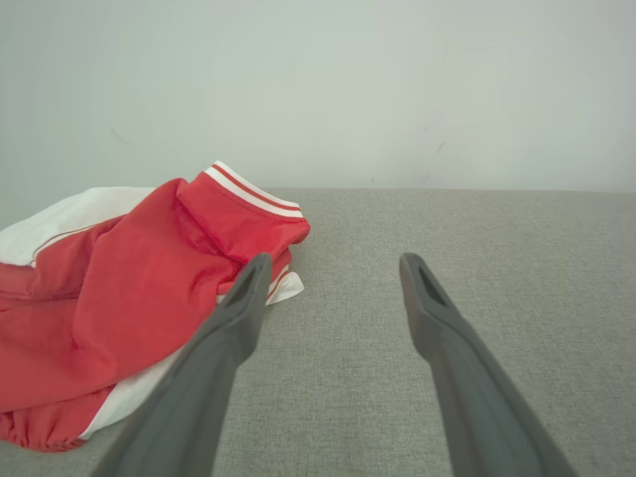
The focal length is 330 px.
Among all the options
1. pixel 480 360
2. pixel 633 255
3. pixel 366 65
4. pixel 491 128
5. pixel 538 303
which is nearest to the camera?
pixel 480 360

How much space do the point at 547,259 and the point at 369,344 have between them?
0.204 m

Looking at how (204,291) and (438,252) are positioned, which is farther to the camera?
(438,252)

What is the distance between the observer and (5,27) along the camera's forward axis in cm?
45.2

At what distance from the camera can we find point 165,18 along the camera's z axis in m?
0.448

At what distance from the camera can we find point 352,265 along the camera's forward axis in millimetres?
296

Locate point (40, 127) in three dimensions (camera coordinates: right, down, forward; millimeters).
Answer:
(-477, -191, 544)

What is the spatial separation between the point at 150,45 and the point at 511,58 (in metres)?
0.551

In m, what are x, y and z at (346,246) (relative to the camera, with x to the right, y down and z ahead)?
(0.027, 0.007, 0.320)

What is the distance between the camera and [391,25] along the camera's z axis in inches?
17.72

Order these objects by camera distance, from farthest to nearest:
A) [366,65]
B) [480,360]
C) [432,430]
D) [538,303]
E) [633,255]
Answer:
[366,65] → [633,255] → [538,303] → [432,430] → [480,360]

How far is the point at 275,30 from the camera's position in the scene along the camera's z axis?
457mm

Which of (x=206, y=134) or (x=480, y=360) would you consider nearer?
(x=480, y=360)

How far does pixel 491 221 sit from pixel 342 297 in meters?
0.208

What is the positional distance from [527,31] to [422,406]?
545 millimetres

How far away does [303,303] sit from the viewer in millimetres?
265

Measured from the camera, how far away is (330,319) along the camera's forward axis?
0.251 meters

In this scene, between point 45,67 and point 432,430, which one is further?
point 45,67

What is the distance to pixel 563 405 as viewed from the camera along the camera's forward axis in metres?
0.198

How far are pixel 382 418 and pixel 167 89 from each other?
21.40 inches

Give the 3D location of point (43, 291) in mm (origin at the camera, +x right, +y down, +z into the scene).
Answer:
(-164, 32, 193)

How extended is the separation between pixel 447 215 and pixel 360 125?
25.2 cm

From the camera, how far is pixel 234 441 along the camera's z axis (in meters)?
0.193
